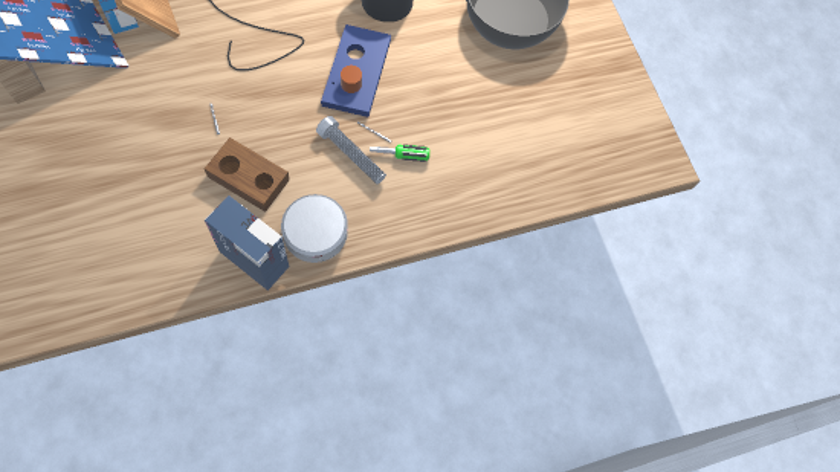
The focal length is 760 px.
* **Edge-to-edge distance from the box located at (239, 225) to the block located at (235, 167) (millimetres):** 36
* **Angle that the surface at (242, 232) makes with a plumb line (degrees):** 90
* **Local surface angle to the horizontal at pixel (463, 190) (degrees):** 0
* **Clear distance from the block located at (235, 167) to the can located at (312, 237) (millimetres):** 30
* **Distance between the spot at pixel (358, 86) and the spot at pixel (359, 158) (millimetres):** 110
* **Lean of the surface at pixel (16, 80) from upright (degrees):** 0
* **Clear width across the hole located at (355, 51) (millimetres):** 27
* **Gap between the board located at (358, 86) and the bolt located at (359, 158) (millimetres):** 22
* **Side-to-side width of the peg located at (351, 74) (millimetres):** 30
